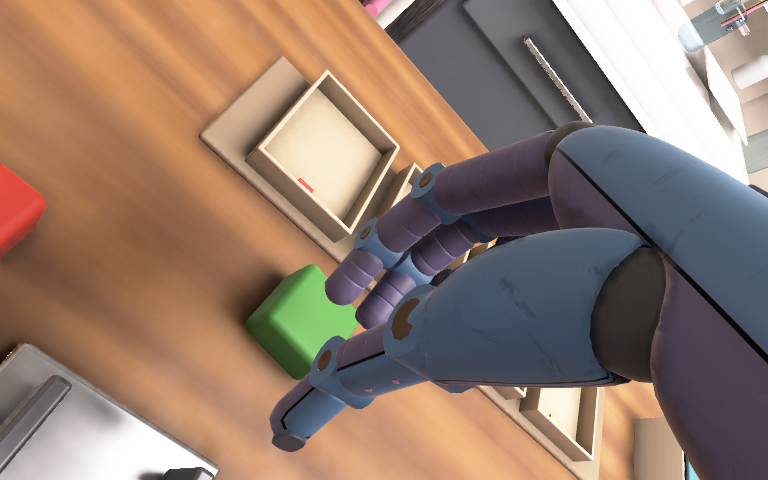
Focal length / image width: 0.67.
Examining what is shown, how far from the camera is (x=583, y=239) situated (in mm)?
89

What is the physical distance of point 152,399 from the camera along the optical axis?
23.3cm

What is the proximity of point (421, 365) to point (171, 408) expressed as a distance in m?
0.16

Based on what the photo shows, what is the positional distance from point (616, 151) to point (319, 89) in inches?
11.33

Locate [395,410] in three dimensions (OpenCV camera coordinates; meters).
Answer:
(0.007, 0.106, 0.322)

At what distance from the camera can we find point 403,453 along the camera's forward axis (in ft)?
1.03

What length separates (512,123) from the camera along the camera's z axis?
1330mm

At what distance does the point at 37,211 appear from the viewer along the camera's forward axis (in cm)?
20.3

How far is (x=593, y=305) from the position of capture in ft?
0.27

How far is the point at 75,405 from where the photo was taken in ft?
0.68

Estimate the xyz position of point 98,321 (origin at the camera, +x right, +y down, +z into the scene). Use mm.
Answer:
(-126, 36, 229)

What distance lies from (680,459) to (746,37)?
167.0cm

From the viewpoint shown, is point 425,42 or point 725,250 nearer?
point 725,250

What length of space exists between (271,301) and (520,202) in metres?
0.15

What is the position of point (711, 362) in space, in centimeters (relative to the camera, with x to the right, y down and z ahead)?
(4.2, 1.6, 6.6)

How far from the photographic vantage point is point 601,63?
1087 millimetres

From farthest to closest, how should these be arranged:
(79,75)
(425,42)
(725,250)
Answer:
1. (425,42)
2. (79,75)
3. (725,250)

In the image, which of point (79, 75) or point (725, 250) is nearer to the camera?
point (725, 250)

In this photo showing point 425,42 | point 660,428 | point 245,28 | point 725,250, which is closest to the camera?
point 725,250

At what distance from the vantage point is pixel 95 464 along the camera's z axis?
0.670 ft

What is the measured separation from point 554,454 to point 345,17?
38.7cm

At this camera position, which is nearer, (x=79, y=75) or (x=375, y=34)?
(x=79, y=75)
